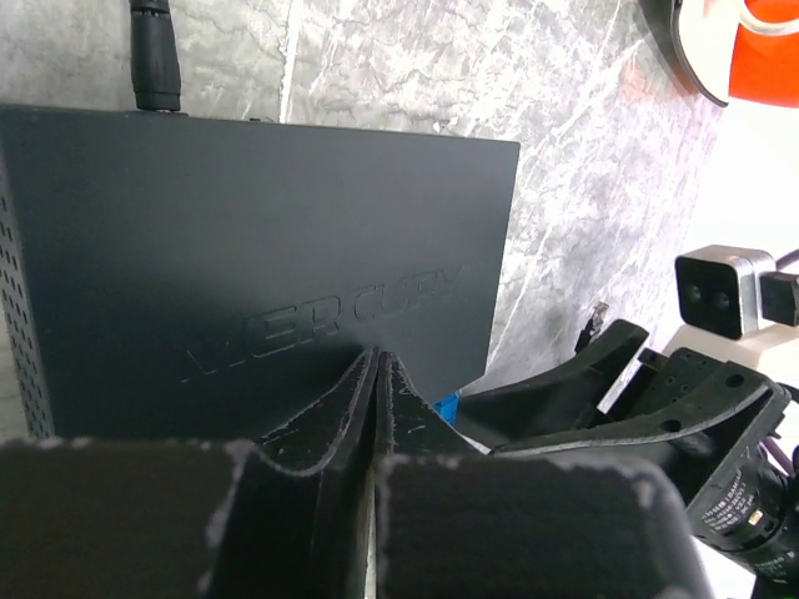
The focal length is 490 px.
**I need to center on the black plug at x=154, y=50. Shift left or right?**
left

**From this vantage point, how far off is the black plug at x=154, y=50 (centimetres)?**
10.2

